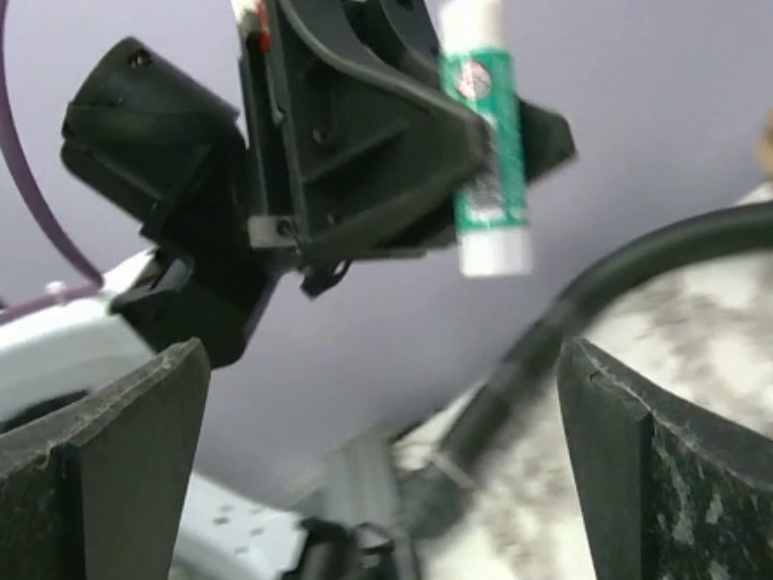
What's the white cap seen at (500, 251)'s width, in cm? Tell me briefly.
The real width of the white cap seen at (500, 251) is roughly 1.2 cm.
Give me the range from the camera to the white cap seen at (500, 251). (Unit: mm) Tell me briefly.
The camera is separated from the white cap seen at (500, 251) by 181 mm.
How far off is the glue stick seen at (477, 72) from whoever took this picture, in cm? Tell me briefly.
The depth of the glue stick seen at (477, 72) is 18.1 cm.
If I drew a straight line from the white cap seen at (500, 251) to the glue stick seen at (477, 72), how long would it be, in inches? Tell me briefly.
Straight-line distance, the white cap seen at (500, 251) to the glue stick seen at (477, 72): 1.9 in.
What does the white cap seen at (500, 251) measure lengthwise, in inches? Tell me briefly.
The estimated length of the white cap seen at (500, 251) is 0.8 in.
